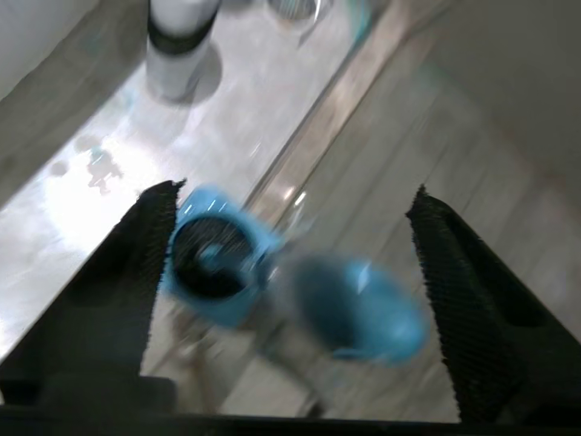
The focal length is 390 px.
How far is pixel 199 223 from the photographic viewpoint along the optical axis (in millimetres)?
390

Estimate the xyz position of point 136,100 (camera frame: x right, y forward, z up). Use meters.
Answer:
(-0.217, 0.529, 0.166)

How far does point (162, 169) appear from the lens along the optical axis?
1.758ft

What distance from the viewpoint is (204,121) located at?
561 millimetres

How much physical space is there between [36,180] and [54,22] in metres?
0.203

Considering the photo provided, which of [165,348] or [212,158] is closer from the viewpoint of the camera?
[165,348]

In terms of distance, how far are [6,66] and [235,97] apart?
0.974ft

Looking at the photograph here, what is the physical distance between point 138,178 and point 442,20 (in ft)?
1.579

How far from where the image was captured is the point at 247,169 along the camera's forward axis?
56.3 centimetres

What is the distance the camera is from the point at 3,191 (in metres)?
0.457

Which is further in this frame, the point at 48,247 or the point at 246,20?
the point at 246,20

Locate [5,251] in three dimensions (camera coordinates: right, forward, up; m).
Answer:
(-0.355, 0.452, -0.042)

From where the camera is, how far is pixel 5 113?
0.463 meters

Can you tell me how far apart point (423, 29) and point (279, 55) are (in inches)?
8.55

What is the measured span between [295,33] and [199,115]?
0.688 feet

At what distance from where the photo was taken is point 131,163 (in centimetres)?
52.1

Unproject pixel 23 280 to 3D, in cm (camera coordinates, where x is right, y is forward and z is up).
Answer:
(-33.6, 45.8, -7.9)

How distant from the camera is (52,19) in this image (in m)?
0.464

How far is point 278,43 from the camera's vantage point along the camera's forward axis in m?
0.613

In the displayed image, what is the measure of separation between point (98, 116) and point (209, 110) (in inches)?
6.03

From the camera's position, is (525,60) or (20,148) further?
(525,60)
